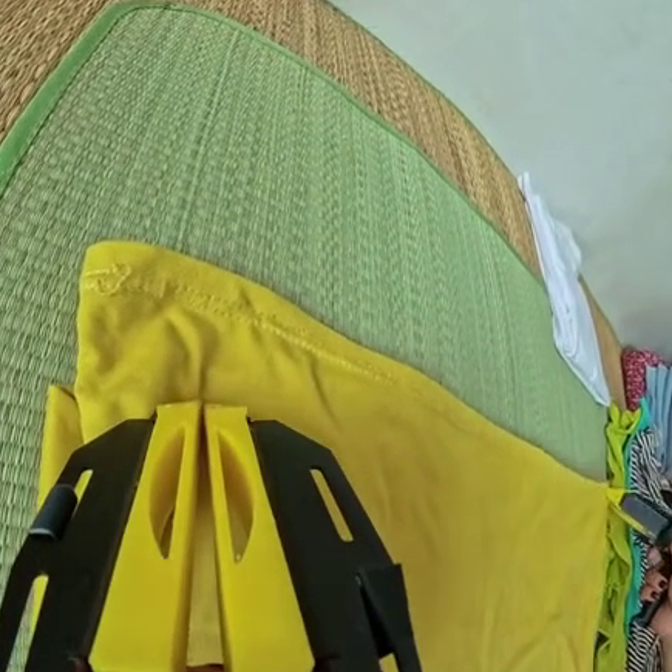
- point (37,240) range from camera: 20 cm
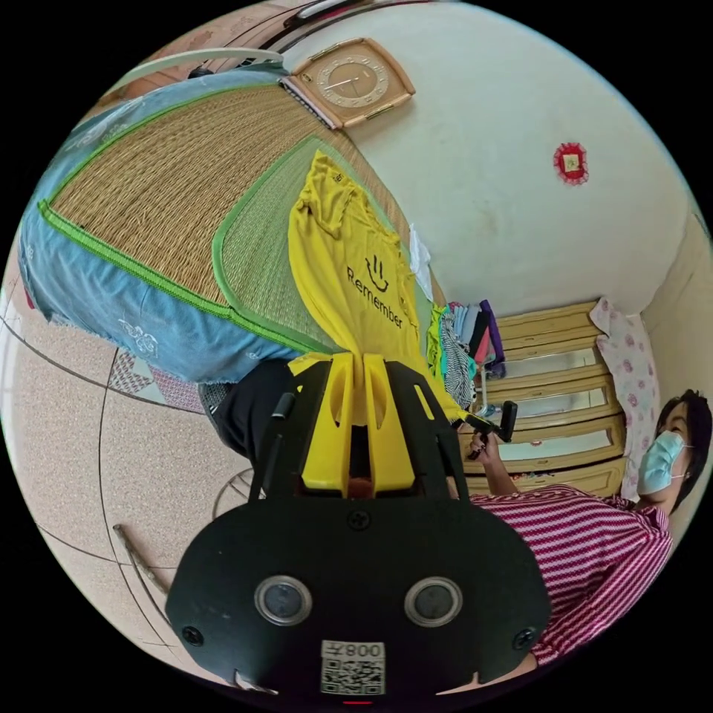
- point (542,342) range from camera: 182 cm
